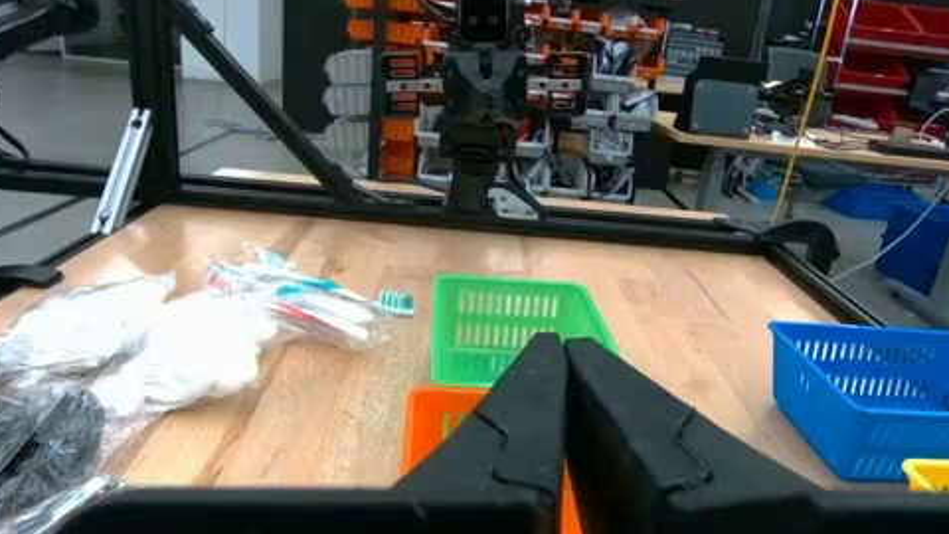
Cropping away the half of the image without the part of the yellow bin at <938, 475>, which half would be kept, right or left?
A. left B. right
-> B
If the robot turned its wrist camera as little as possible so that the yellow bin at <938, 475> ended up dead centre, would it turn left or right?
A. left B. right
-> B
